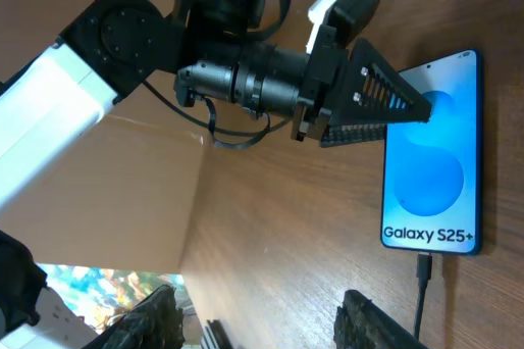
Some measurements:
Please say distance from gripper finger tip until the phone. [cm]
23.1

